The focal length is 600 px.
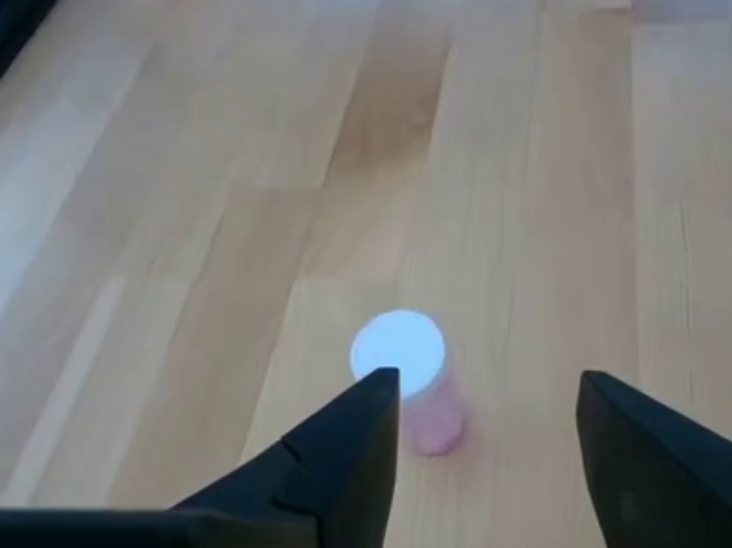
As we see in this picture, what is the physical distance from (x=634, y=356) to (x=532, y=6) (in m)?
0.213

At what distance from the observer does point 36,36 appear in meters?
0.436

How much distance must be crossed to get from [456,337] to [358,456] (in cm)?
16.3

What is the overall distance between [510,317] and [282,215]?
0.393ft

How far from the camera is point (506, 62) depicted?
1.006 ft

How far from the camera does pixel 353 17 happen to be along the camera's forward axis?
36.0 cm

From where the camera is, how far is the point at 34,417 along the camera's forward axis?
262mm

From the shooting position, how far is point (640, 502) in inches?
2.96

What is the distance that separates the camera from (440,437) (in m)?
0.197

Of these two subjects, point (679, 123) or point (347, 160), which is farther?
point (347, 160)

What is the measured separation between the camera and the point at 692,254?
8.70 inches

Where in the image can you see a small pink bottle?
[410, 382]

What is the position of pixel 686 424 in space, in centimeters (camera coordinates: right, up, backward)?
(4.4, -2.1, -7.6)

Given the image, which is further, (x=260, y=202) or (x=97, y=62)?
(x=97, y=62)

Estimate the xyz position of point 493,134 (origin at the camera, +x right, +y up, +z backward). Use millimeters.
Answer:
(61, 66, -282)

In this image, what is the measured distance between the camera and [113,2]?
0.435m

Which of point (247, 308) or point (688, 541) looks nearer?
point (688, 541)

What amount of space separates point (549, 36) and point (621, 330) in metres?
0.175
